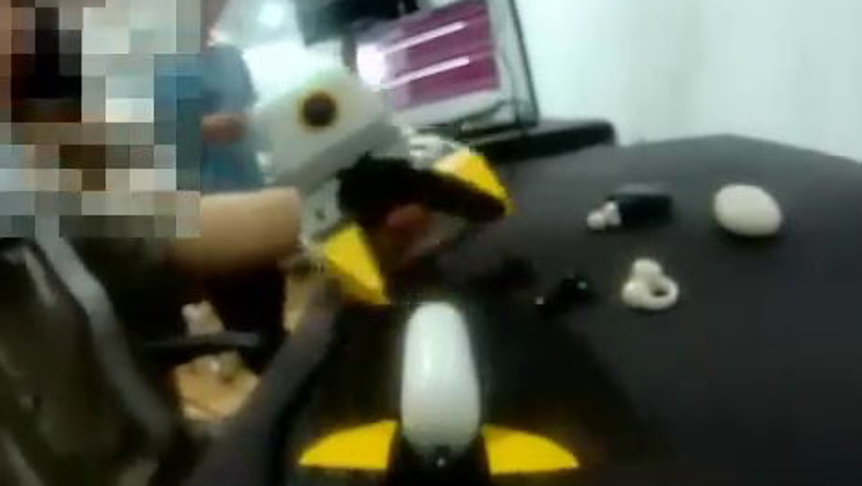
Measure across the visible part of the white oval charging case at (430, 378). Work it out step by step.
Real span: about 2.2 cm
Edges: (399, 378), (479, 378)
Span in pixels = 479 - 399 = 80 px
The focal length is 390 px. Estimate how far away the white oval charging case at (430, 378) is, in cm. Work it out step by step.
Distance from the camera = focal length * real span / span in pixels = 390 * 2.2 / 80 = 10.7 cm
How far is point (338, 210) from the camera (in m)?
0.21
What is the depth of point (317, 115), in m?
0.22
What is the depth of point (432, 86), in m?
0.78
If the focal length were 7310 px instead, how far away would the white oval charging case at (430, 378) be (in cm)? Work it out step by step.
Distance from the camera = focal length * real span / span in pixels = 7310 * 2.2 / 80 = 201.0 cm
